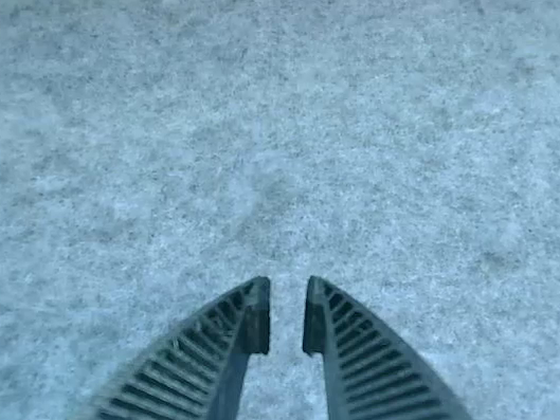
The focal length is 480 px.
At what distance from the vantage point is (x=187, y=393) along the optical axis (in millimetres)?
86

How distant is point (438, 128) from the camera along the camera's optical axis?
203 millimetres

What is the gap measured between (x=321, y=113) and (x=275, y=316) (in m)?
0.090

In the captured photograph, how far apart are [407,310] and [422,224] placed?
0.114ft

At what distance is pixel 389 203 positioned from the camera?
7.36 inches

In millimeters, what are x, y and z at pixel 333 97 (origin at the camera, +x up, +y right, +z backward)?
(50, 24, -210)

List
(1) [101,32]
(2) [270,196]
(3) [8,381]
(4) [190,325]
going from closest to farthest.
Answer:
(4) [190,325]
(3) [8,381]
(2) [270,196]
(1) [101,32]

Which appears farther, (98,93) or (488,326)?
(98,93)

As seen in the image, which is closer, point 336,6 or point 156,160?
point 156,160

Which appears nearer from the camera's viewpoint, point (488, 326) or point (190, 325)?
point (190, 325)

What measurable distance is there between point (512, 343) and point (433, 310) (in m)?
0.029

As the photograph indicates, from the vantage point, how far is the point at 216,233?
180mm

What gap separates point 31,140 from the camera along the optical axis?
7.76 inches

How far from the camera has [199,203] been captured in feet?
0.609

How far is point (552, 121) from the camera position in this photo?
8.12 inches

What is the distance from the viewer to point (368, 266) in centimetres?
17.5

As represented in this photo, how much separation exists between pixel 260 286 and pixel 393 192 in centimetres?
8.9

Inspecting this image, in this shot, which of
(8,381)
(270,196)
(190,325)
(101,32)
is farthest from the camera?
(101,32)

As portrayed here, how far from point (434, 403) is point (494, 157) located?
5.56 inches

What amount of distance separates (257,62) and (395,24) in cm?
7.2

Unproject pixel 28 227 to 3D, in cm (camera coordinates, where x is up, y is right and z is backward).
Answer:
(-0.7, -9.2, -18.1)

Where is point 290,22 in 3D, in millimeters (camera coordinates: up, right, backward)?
(91, 5, -229)

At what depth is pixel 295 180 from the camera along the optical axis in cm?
19.1
